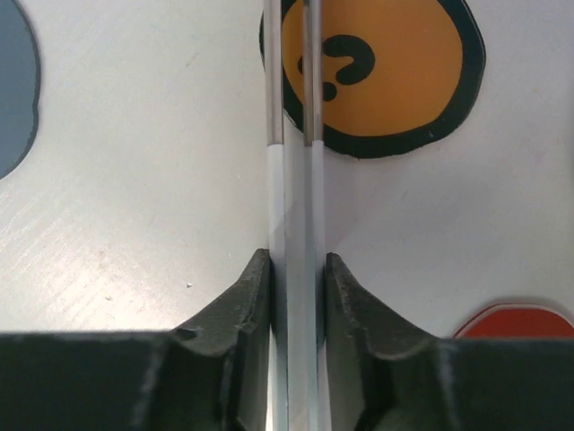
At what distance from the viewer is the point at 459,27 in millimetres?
156

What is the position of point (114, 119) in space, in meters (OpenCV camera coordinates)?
(-0.066, -0.037, 0.152)

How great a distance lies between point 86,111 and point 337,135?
0.098 meters

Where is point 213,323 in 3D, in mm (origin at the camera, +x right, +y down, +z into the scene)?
(-15, 23, 82)

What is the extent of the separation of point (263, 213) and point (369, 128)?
0.181 ft

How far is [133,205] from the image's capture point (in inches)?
6.04

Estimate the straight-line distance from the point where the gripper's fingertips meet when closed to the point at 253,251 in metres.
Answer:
0.020

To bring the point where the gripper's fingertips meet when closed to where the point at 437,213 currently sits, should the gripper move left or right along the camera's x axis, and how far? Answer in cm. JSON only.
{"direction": "right", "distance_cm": 5.7}

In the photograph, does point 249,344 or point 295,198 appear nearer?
point 249,344

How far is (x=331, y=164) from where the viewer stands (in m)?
0.156

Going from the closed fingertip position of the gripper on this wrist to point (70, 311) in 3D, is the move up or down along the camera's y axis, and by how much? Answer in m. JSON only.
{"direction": "down", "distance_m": 0.020}

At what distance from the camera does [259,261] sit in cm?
12.9

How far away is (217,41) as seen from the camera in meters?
0.152

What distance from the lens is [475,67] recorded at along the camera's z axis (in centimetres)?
15.7

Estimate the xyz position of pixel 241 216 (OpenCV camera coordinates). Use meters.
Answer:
(-0.018, 0.001, 0.155)

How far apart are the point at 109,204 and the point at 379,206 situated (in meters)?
0.107

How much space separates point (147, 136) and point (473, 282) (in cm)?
14.7

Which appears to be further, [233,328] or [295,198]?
[295,198]

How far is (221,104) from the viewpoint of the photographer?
0.153 metres

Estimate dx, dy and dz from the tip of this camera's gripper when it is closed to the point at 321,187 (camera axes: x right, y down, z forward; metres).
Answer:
(0.008, -0.028, 0.003)

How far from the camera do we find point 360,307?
91mm

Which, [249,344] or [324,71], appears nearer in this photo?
[249,344]

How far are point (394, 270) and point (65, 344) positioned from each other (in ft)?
0.460

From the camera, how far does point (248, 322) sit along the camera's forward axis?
83 mm

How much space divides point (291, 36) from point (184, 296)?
0.112 metres
